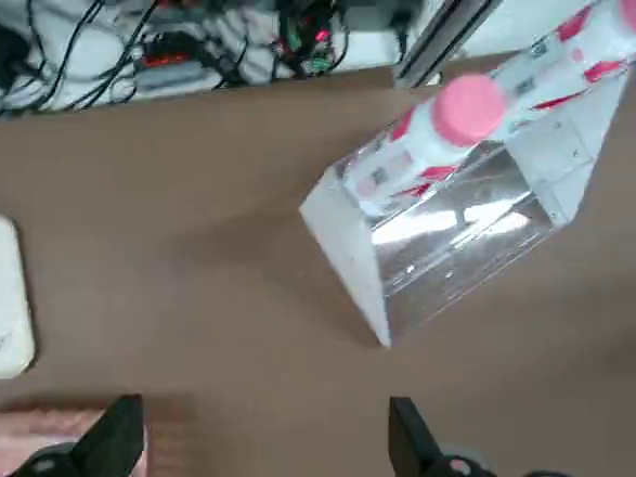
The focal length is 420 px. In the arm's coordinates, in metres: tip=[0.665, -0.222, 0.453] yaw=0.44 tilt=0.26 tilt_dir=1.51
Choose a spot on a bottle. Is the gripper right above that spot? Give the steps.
Bottle: at (391, 172)
Where the gripper would land: (250, 332)
Offset right in the picture ≈ 0.098 m
Offset up in the picture ≈ 0.136 m
Picture right, in the arm's axes = (cos(yaw), sin(yaw)) = (cos(0.44), sin(0.44)) = (0.905, 0.426)
Picture up, in the arm's axes = (-sin(yaw), cos(yaw)) = (-0.426, 0.905)
Move = offset right × picture right + offset up × picture up = 0.098 × (0.905, 0.426) + 0.136 × (-0.426, 0.905) = (0.031, 0.165) m
Target = tip + move = (0.665, -0.222) + (0.031, 0.165) = (0.696, -0.057) m
Distance to move = √(0.031² + 0.165²) = 0.168 m
Lined up (within 0.02 m)? 0.168 ≥ 0.02, so no
